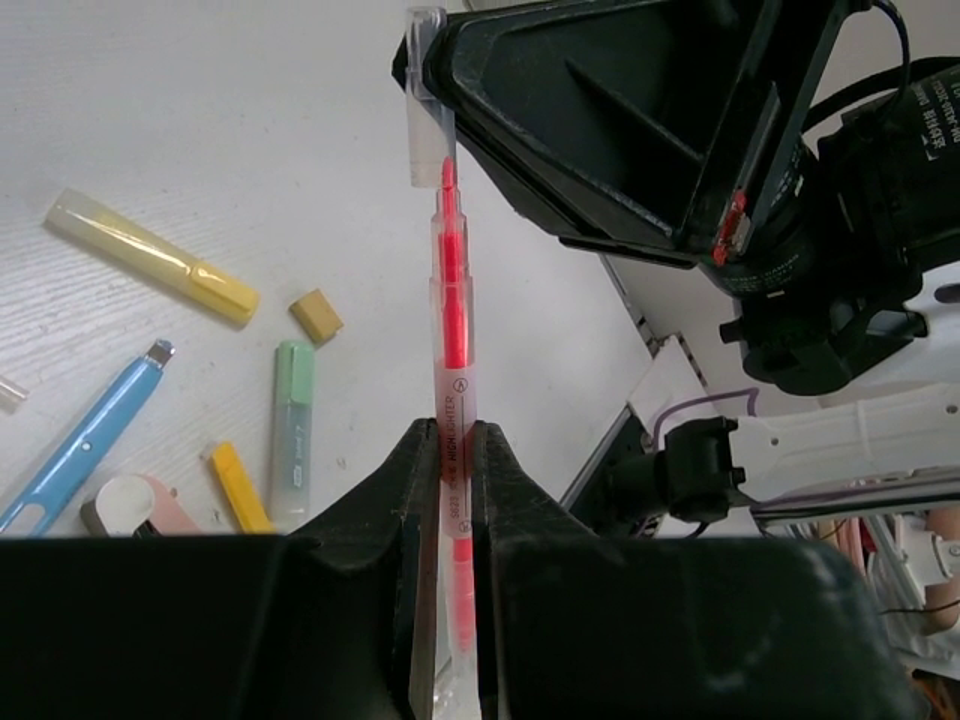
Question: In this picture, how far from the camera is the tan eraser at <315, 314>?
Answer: 40.7 cm

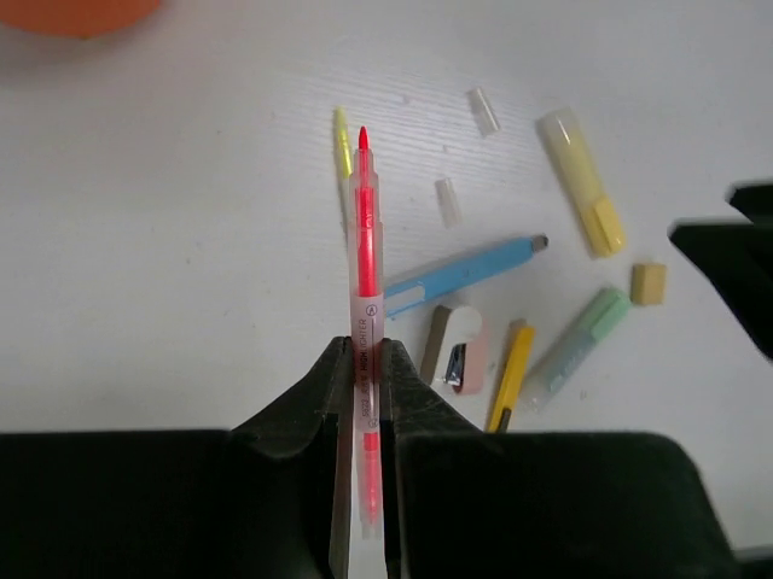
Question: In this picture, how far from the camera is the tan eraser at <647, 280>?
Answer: 37.5 cm

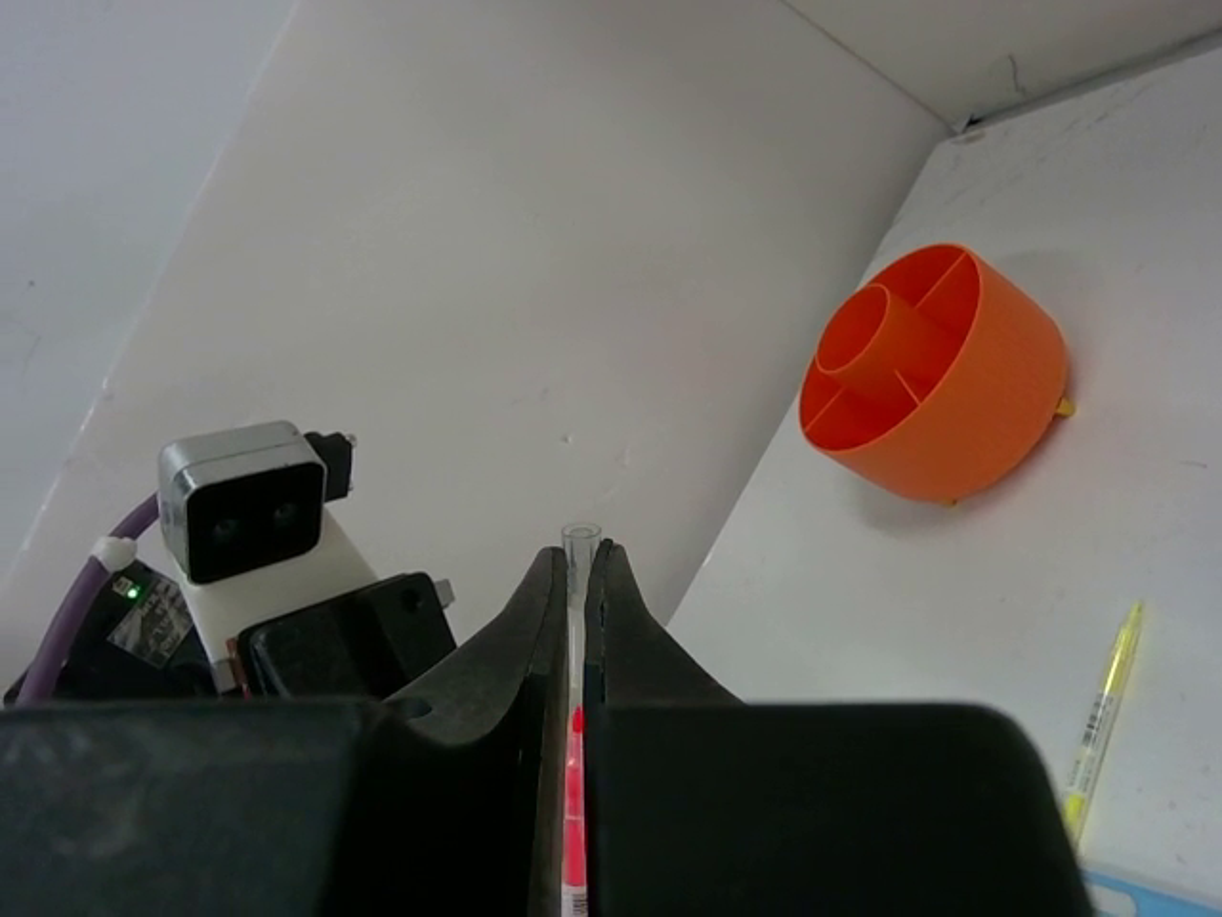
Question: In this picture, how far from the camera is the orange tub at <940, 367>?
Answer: 42.8 cm

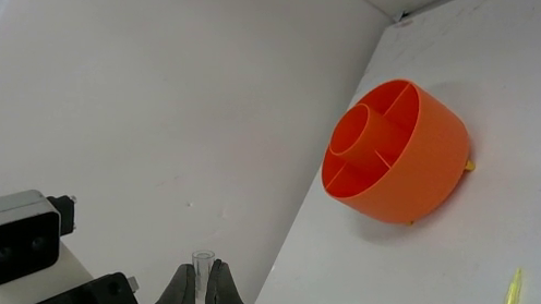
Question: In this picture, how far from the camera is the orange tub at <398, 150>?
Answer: 44.0 cm

